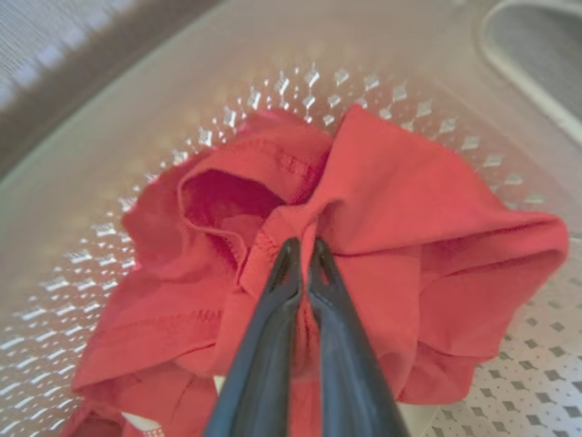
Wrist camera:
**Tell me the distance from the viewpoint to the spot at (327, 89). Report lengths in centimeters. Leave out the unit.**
24.9

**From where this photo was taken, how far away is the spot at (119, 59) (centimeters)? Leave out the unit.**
24.6

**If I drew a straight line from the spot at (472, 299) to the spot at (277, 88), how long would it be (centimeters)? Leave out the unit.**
21.1

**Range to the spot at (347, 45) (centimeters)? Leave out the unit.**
25.6

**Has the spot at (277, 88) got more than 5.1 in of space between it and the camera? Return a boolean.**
True

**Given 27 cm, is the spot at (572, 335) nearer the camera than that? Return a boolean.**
True

